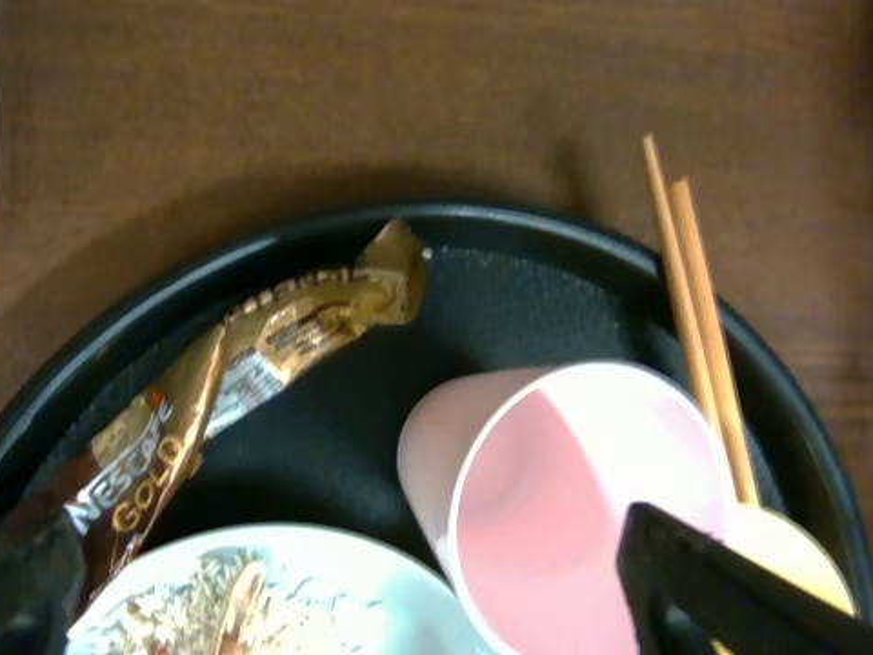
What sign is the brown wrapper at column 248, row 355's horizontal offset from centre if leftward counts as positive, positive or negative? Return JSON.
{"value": "positive"}
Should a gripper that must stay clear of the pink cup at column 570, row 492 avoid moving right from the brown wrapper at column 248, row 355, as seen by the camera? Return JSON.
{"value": "yes"}
